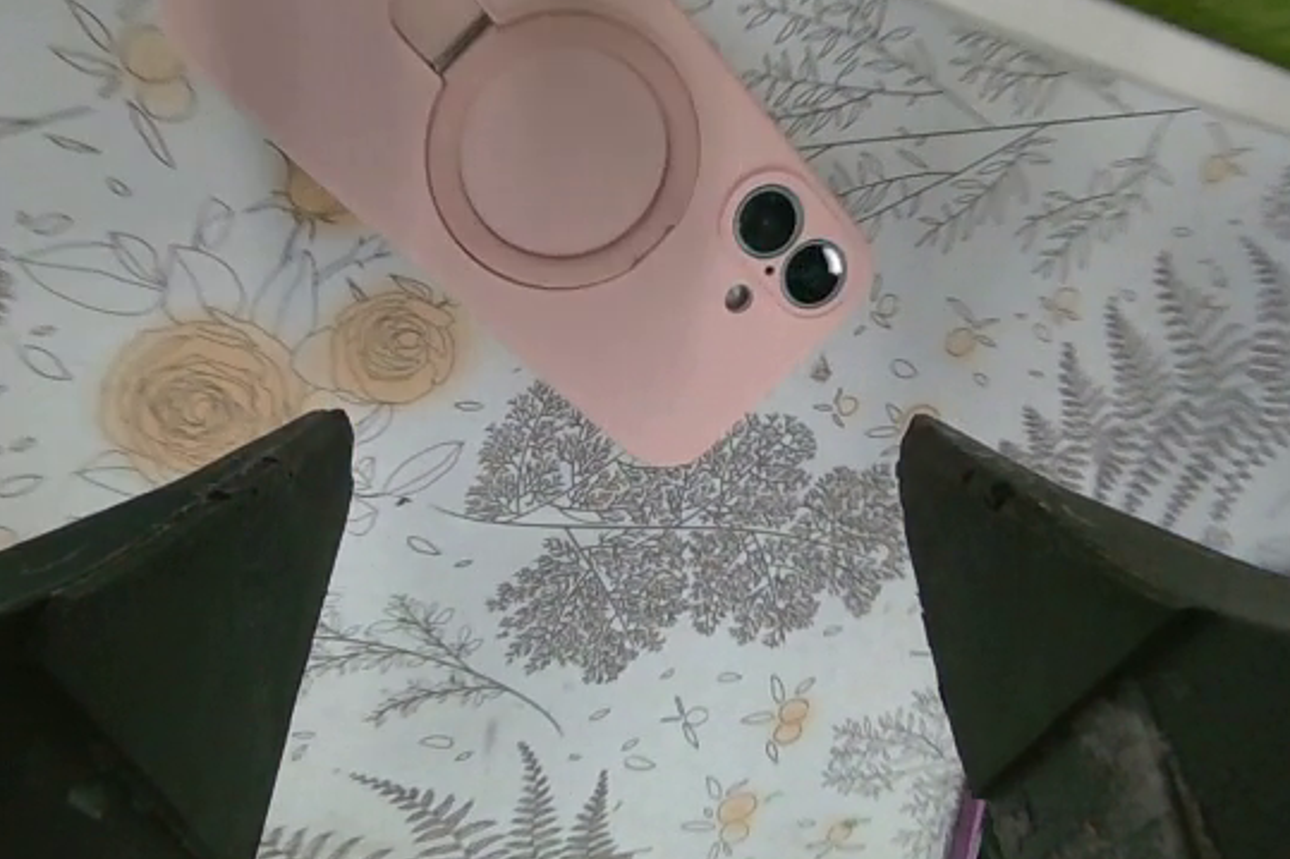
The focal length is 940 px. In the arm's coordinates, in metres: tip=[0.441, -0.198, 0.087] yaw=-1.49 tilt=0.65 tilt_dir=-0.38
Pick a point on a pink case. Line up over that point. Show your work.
Pink case: at (566, 171)
Where the gripper would land: (534, 324)
Offset right in the picture ≈ 0.006 m
Offset up in the picture ≈ 0.034 m
Picture right, in the arm's axes = (cos(yaw), sin(yaw)) = (cos(-1.49), sin(-1.49)) = (0.081, -0.997)
Picture up, in the arm's axes = (-sin(yaw), cos(yaw)) = (0.997, 0.081)
Move = offset right × picture right + offset up × picture up = 0.006 × (0.081, -0.997) + 0.034 × (0.997, 0.081) = (0.034, -0.003) m
Goal = tip + move = (0.441, -0.198) + (0.034, -0.003) = (0.475, -0.201) m
Distance to move = √(0.034² + (-0.003)²) = 0.034 m
Lined up before the move (within 0.02 m)? 0.034 ≥ 0.02, so no
